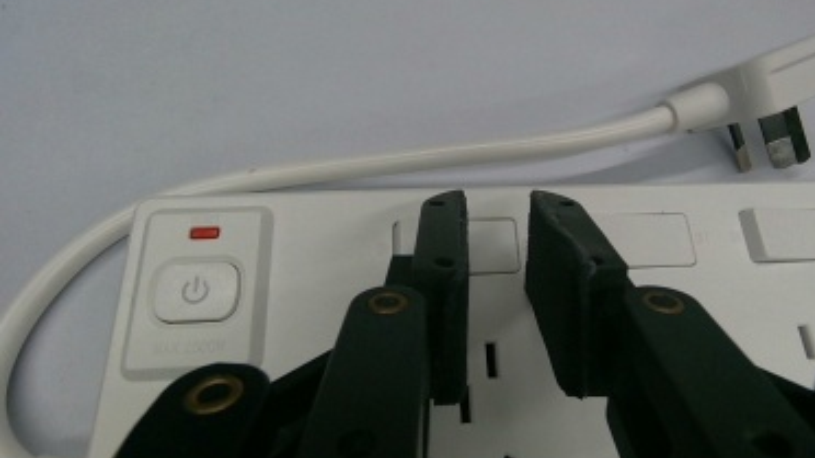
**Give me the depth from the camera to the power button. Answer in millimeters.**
105 mm

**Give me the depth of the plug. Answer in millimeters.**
127 mm

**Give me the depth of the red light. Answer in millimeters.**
110 mm

